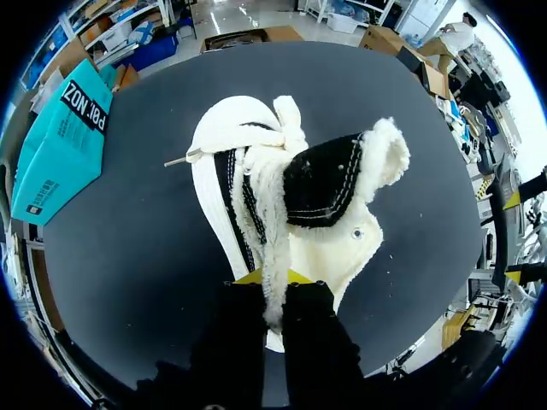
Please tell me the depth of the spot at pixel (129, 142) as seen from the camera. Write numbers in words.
Twenty-two centimetres
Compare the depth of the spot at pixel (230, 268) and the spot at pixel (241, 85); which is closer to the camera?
The spot at pixel (230, 268)
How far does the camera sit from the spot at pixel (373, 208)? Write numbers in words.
Twenty-two centimetres
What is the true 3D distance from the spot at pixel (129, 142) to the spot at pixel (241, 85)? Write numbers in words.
Twenty-one centimetres
